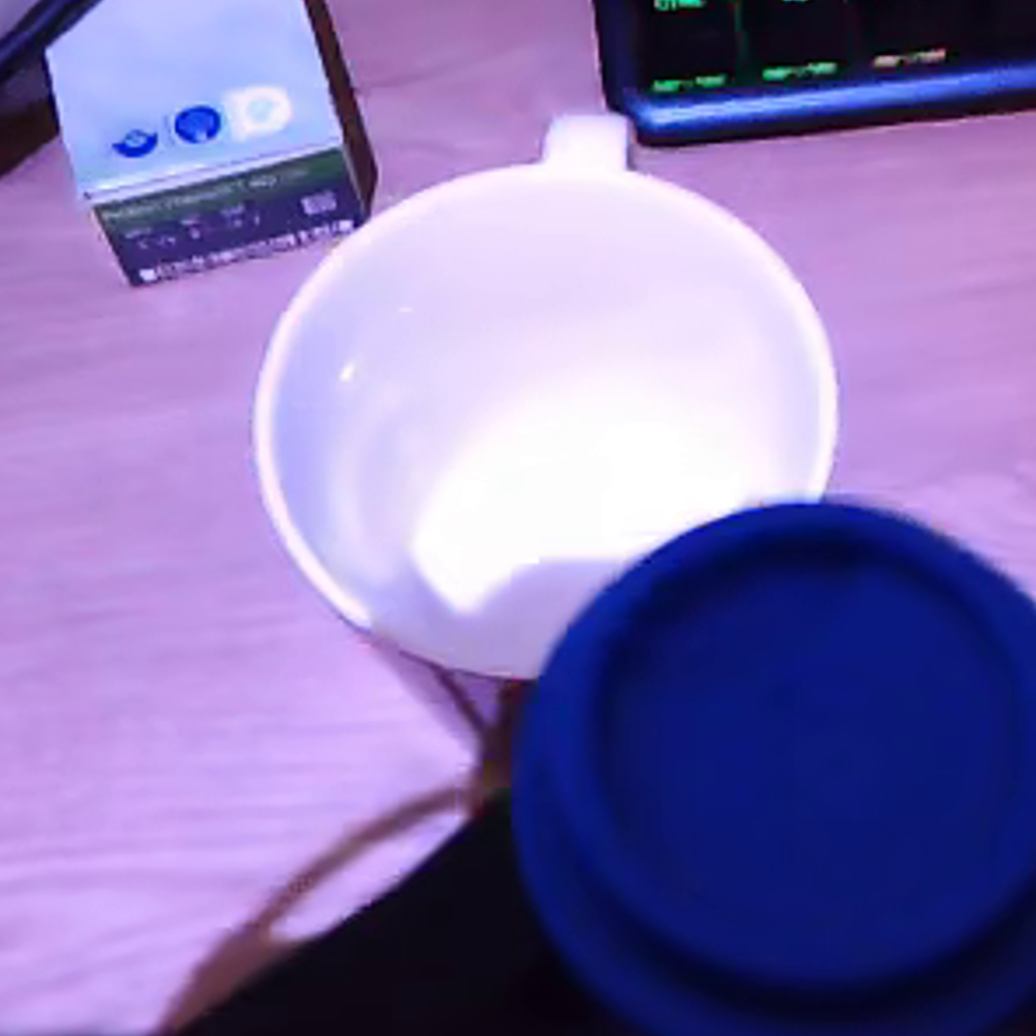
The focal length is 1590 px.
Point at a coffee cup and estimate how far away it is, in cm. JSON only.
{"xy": [414, 344], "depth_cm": 25.1}
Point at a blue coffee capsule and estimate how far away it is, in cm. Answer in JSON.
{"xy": [813, 768], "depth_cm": 7.7}
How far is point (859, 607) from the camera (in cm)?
8.2
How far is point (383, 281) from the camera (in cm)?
24.1
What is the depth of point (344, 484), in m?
0.24
